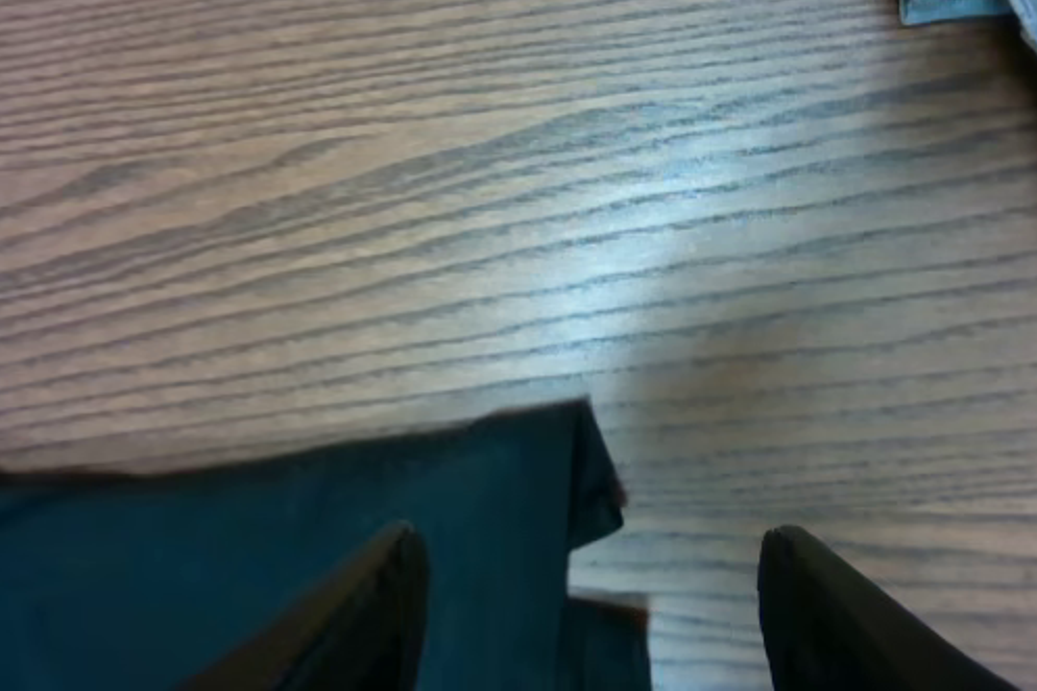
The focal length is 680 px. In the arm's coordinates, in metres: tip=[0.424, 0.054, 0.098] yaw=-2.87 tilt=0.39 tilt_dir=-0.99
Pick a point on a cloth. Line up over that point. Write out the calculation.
Cloth: pixel (107, 577)
Where the gripper would land: (638, 410)
Error right in the image ≈ -0.182 m
Error up in the image ≈ -0.064 m
Image right, in the arm's axes = (cos(yaw), sin(yaw)) = (cos(-2.87), sin(-2.87)) = (-0.963, -0.268)
Image up, in the arm's axes = (-sin(yaw), cos(yaw)) = (0.268, -0.963)
Move = error right × image right + error up × image up = -0.182 × (-0.963, -0.268) + (-0.064) × (0.268, -0.963) = (0.158, 0.110) m
New position = tip + move = (0.424, 0.054) + (0.158, 0.110) = (0.582, 0.164) m
Distance to move = √(0.158² + 0.110²) = 0.193 m
Lined up before the move (within 0.02 m)? 0.193 ≥ 0.02, so no
